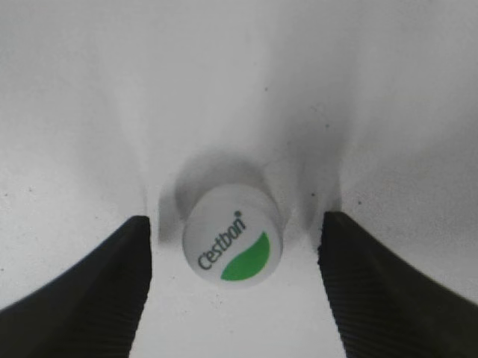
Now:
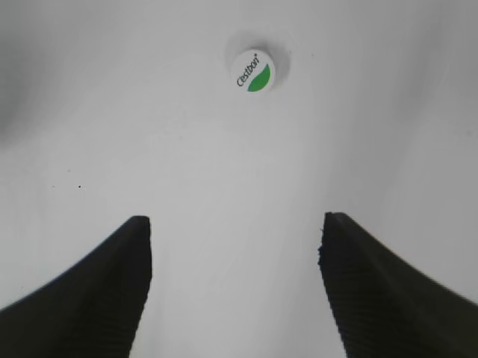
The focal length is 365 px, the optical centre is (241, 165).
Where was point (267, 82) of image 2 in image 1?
[264, 263]
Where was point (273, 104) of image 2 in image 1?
[277, 286]
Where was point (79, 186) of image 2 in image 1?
out of view
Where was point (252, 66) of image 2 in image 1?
[230, 234]
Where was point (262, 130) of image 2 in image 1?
[253, 326]
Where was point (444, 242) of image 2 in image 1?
out of view
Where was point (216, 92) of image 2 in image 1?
[161, 255]
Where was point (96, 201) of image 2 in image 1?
out of view
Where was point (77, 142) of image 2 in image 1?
out of view
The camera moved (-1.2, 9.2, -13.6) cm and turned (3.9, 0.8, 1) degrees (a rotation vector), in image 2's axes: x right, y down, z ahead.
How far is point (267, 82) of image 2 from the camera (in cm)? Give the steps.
Same point in image 1: (264, 263)
Lens distortion: small
Without the rotation = (264, 263) rotated by (-3.9, -0.8, -1) degrees = (261, 290)
Parallax in y = 290 - 82 = 208 px
Pixels from centre = 290 - 165 = 125 px
Depth = (focal length * move down - pixels from centre * move ahead) / parallax = (365 * 9.2 - 125 * (-13.6)) / 208 = (3358 - (-1700)) / 208 = 5058 / 208 = 24.3 cm
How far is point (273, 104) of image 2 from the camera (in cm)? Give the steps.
Same point in image 1: (277, 286)
Lens distortion: small
Without the rotation = (277, 286) rotated by (-3.9, -0.8, -1) degrees = (275, 313)
Parallax in y = 313 - 104 = 209 px
Pixels from centre = 313 - 165 = 148 px
Depth = (focal length * move down - pixels from centre * move ahead) / parallax = (365 * 9.2 - 148 * (-13.6)) / 209 = (3358 - (-2012.8)) / 209 = 5370.8 / 209 = 25.7 cm
